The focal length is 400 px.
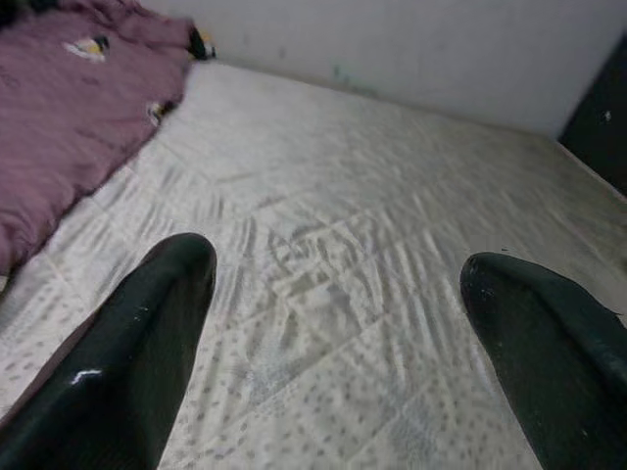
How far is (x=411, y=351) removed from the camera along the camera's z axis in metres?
0.492

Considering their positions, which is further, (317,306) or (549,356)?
(317,306)

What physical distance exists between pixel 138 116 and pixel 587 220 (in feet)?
3.359

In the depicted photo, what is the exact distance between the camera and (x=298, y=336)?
470 millimetres

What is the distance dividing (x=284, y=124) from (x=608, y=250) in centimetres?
76.8

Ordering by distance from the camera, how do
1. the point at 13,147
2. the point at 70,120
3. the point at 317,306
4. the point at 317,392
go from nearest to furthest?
the point at 317,392
the point at 317,306
the point at 13,147
the point at 70,120

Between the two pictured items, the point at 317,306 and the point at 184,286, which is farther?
the point at 317,306

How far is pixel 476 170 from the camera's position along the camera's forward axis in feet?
3.328

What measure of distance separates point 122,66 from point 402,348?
0.877 metres

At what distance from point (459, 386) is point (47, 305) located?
47.1cm

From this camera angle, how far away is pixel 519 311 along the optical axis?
7.7cm

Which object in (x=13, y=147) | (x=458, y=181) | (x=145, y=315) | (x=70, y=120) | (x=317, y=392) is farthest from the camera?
(x=458, y=181)

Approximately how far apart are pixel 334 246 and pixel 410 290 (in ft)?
0.439

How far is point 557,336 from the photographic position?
0.066 meters

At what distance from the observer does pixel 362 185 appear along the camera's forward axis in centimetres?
80.6

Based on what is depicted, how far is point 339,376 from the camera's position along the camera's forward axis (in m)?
0.440

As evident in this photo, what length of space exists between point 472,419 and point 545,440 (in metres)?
0.421

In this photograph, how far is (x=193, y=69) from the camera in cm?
111.0

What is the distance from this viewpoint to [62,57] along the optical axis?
0.874 meters

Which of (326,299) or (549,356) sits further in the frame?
(326,299)

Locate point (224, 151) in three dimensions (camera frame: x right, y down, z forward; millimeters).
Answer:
(-181, -164, 787)

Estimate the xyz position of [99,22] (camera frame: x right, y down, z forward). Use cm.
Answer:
(-57.9, -56.8, 105.8)

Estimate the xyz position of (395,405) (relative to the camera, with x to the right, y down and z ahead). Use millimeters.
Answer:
(85, 185, 426)
